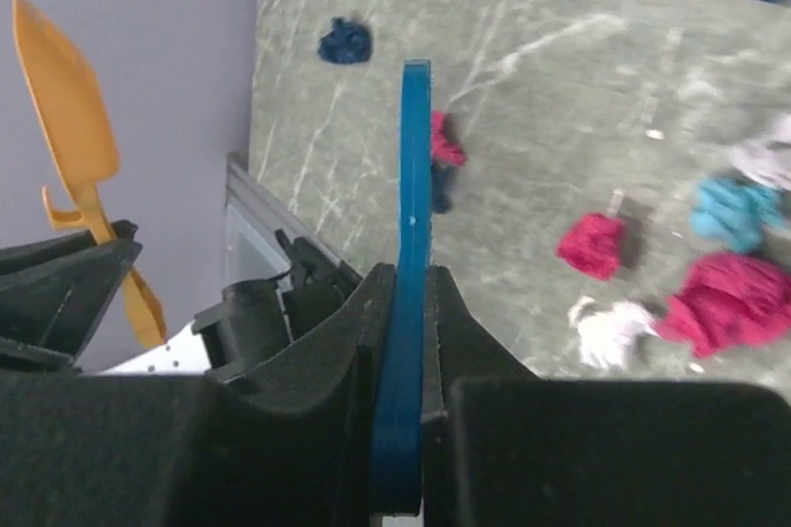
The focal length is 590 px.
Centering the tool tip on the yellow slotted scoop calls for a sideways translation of 18 cm left.
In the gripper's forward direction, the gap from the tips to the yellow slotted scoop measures 15 cm.
